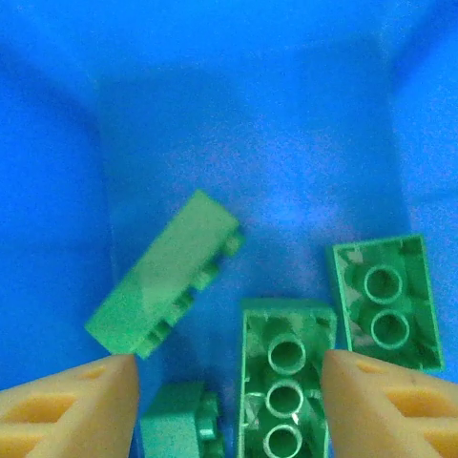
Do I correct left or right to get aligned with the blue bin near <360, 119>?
right
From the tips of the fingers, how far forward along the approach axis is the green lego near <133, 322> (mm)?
33
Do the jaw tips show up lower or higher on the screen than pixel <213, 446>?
higher
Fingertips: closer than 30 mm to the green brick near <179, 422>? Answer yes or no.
no
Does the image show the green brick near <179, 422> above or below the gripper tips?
below
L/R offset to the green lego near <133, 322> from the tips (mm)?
left: 33
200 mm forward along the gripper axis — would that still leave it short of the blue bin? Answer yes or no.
no
